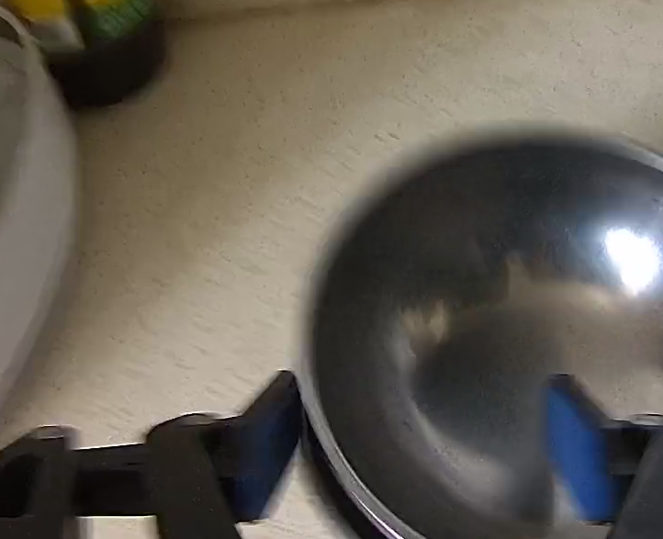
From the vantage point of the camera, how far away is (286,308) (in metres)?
0.254

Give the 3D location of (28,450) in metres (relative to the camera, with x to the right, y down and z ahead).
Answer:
(-0.046, 0.027, 0.095)

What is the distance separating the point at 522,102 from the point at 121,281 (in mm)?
196

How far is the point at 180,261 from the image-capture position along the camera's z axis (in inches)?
10.69

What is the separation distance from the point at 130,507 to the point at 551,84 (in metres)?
0.282

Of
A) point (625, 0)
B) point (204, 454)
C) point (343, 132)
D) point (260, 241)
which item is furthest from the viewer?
point (625, 0)

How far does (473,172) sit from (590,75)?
0.655 feet

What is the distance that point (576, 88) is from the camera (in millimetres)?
308

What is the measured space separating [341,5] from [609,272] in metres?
0.260

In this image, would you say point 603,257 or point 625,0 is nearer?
point 603,257

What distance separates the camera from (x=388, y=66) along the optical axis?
1.076 feet

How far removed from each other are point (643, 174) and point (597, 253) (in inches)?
0.89

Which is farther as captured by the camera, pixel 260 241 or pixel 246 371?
pixel 260 241

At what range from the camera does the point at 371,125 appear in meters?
0.305

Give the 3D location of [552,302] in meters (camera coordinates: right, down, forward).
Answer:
(0.053, 0.008, 0.160)

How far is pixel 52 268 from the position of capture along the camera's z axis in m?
0.250

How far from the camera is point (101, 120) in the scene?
0.327 metres

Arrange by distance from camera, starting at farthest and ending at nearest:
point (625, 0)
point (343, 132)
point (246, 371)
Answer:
point (625, 0) → point (343, 132) → point (246, 371)

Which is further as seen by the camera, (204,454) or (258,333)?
(258,333)

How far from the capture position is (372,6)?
0.359 metres

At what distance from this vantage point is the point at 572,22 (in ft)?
1.109

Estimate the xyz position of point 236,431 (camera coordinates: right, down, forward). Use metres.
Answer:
(-0.016, 0.026, 0.110)

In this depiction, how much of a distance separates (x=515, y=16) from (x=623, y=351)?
24.8cm
